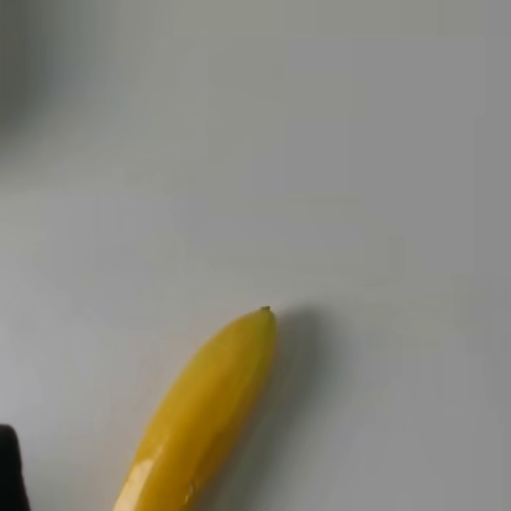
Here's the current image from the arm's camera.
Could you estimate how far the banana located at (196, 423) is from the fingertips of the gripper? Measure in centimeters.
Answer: Looks like 20.6 cm.
